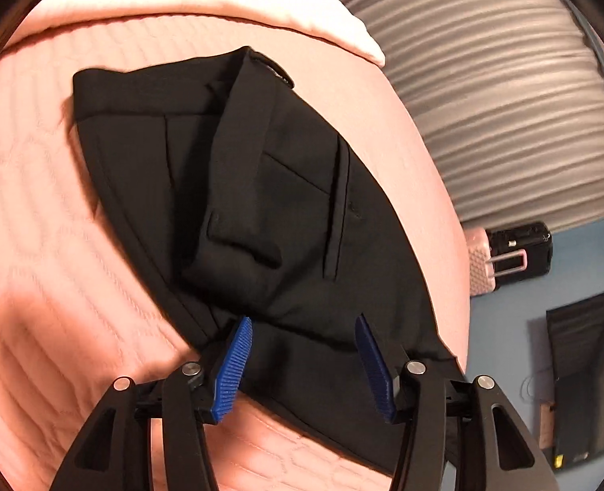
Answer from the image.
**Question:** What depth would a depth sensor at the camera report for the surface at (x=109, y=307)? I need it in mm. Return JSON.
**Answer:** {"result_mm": 72}

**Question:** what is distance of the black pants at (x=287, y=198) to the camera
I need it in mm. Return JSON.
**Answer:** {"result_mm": 146}

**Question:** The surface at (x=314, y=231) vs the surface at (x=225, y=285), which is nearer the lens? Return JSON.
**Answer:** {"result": "surface at (x=225, y=285)"}

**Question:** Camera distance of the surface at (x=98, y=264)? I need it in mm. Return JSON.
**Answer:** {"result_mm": 73}

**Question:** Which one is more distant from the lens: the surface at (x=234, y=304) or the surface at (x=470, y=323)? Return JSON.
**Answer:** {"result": "surface at (x=470, y=323)"}

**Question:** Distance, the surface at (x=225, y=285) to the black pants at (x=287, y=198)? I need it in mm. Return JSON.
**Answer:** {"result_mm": 70}

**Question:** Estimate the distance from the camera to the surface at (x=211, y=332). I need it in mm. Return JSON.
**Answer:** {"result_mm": 97}

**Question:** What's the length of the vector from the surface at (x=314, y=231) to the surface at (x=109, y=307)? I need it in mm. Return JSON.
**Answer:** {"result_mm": 122}

